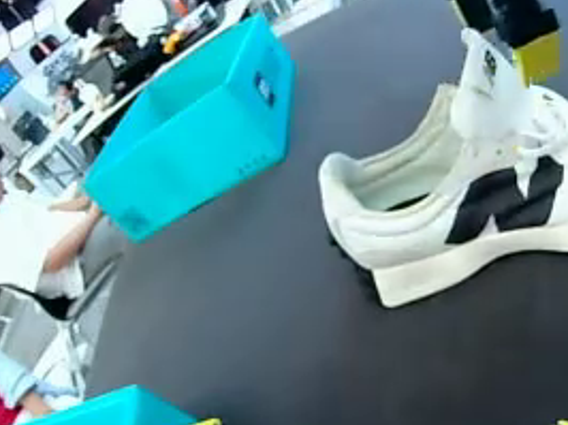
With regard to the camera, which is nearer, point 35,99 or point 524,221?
point 524,221

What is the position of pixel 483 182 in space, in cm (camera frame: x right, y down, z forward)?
(13.1, -2.2, 27.9)

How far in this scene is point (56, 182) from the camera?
13.708 ft

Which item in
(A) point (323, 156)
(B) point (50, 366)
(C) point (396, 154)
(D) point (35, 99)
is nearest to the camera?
(C) point (396, 154)

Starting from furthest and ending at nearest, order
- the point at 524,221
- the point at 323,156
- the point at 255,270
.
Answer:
the point at 323,156 → the point at 255,270 → the point at 524,221

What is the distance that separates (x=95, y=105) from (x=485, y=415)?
8.741ft

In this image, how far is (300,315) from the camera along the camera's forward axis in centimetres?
40.8

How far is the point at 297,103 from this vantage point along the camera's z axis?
0.75m

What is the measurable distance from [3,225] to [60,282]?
0.32 metres

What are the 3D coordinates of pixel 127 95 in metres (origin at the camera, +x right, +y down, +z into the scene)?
(-0.880, -0.643, 2.328)

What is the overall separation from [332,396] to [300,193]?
276mm

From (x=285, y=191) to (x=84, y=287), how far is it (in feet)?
4.26

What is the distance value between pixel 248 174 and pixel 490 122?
0.43m

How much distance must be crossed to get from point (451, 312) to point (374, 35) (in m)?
0.63

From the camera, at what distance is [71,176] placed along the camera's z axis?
4235mm

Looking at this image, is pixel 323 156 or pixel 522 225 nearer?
pixel 522 225

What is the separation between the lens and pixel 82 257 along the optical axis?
1.57m

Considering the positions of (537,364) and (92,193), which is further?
(92,193)

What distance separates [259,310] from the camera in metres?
0.45

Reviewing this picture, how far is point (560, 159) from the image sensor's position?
266 mm

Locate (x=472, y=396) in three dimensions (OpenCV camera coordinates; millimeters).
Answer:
(121, 122, 261)

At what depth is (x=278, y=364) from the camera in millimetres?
383

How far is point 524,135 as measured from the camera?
0.860 ft
